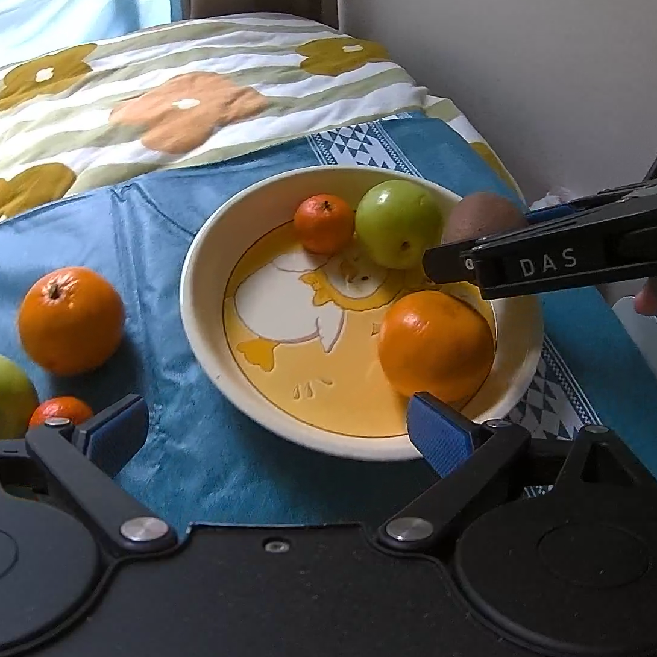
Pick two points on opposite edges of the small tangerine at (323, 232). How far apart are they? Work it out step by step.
Actual size ≈ 3.8 cm
Edges: (323, 194), (323, 255)
Apparent size = 255 - 194 = 61 px
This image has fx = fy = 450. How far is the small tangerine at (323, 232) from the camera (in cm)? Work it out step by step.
Depth = focal length · actual size / apparent size = 450 · 3.8 / 61 = 28.0 cm
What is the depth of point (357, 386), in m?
0.228
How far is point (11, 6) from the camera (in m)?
1.033
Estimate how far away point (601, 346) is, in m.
0.236
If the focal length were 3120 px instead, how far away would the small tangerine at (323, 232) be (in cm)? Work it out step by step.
Depth = focal length · actual size / apparent size = 3120 · 3.8 / 61 = 194.4 cm
